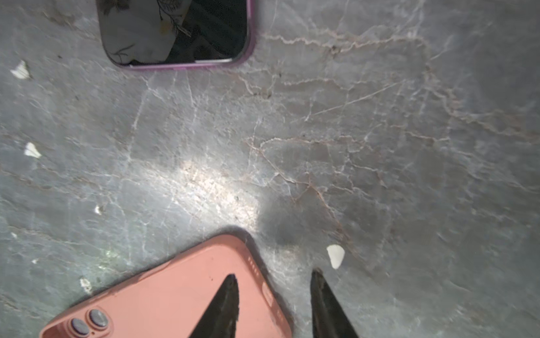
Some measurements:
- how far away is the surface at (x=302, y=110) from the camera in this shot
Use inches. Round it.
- That's 4in.
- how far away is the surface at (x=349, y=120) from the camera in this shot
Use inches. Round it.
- That's 4in.
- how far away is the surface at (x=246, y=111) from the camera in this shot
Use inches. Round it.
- That's 4in.
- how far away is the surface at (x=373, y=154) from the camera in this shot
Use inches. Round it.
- That's 4in.
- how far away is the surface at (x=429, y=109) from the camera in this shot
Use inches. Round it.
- That's 4in.
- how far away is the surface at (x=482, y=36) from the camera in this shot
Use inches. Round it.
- That's 3in.
